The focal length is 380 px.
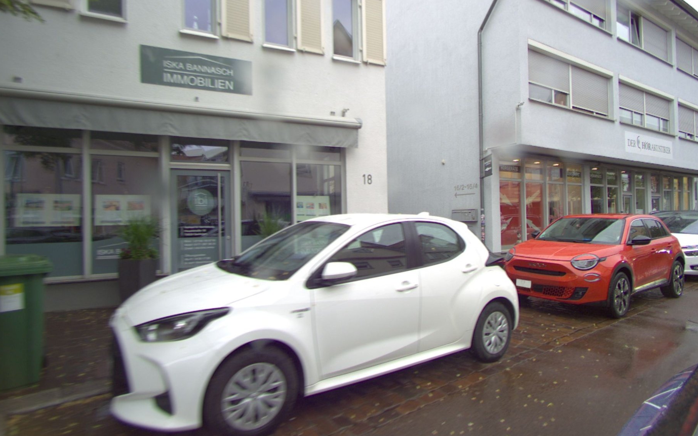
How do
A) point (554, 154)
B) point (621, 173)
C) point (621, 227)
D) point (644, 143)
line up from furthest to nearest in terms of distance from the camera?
point (621, 173) → point (644, 143) → point (554, 154) → point (621, 227)

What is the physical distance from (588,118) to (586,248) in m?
7.46

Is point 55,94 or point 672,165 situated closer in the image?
point 55,94

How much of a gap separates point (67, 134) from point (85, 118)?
59.0 inches

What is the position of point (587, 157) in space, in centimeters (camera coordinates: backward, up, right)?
(-1266, 193, 791)

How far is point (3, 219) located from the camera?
5.58m

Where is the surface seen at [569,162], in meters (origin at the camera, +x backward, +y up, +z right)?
(-12.51, 1.76, 7.22)

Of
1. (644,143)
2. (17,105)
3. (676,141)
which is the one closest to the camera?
(17,105)

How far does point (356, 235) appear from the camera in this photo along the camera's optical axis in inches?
127

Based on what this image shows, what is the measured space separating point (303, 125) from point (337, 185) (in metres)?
1.63

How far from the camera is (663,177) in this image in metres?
16.6

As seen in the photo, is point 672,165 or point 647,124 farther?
point 672,165

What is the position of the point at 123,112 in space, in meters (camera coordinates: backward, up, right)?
(-5.93, 1.59, -3.51)

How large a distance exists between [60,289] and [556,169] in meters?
13.1

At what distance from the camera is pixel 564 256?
5.76m

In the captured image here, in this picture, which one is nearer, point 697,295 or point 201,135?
point 201,135

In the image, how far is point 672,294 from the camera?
709 cm

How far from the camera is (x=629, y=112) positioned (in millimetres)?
13205

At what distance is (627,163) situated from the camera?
46.4 ft

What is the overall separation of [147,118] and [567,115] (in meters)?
10.6

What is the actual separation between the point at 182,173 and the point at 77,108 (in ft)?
5.56

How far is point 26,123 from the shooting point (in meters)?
5.43

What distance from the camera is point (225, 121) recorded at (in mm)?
6580
